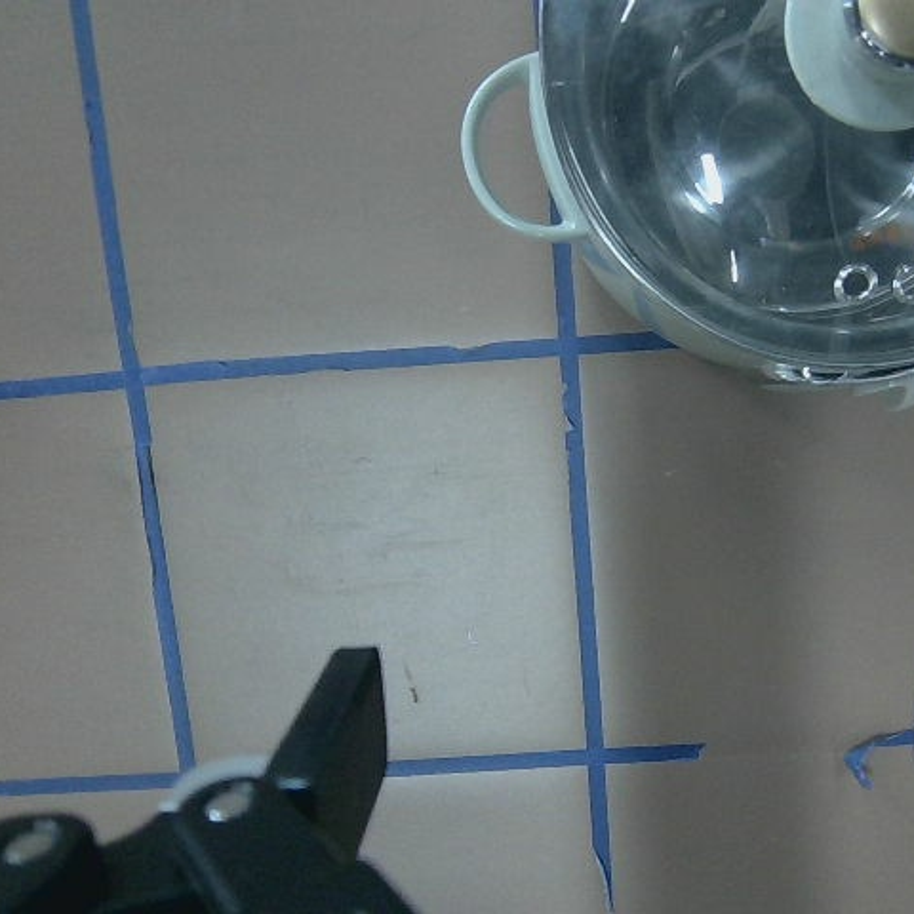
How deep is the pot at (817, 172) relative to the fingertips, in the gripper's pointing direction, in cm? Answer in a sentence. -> The approach depth from the fingertips to the pot at (817, 172) is about 29.1cm.
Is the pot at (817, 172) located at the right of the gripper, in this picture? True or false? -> True
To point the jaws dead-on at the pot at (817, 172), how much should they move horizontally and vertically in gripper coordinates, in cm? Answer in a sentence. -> To center the pot at (817, 172) on the tool axis, the gripper moves 9.1cm to the right and 11.4cm up.
